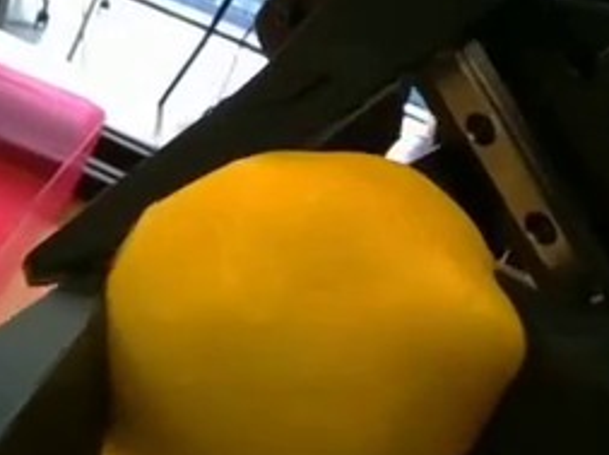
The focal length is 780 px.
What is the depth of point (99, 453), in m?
0.09
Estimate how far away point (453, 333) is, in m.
0.08
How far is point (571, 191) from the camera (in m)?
0.13
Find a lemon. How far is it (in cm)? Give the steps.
Pixel: (311, 340)
Endpoints: (109, 346), (523, 346)
Span in pixels = 523 − 109 = 414 px
Real span ≈ 4.6 cm
Depth = focal length × real span / span in pixels = 780 × 4.6 / 414 = 8.7 cm
